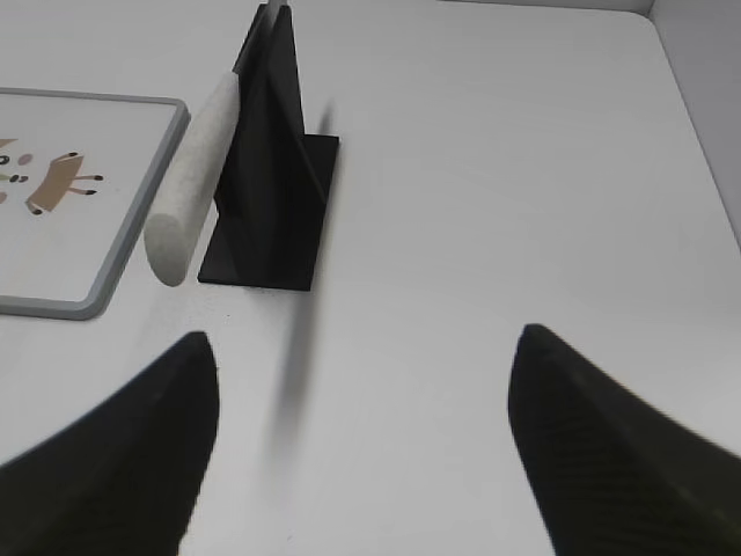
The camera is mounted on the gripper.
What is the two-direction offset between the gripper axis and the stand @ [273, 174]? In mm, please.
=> left 57 mm, down 33 mm
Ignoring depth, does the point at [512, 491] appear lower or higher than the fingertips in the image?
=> lower
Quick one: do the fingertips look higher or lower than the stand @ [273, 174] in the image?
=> lower
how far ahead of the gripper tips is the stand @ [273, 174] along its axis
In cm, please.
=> about 26.7 cm
